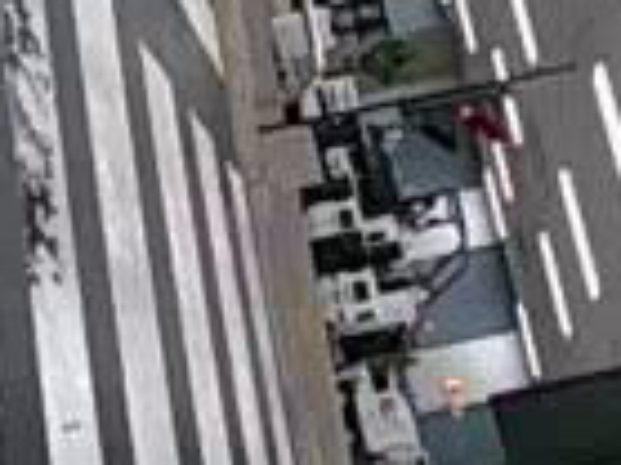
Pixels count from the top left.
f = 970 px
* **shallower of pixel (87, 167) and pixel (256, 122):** pixel (87, 167)
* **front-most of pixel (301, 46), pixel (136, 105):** pixel (136, 105)
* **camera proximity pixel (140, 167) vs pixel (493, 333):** pixel (140, 167)
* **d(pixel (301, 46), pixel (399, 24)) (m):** 0.8
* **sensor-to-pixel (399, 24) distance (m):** 8.2
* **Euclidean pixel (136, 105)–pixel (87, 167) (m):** 1.0
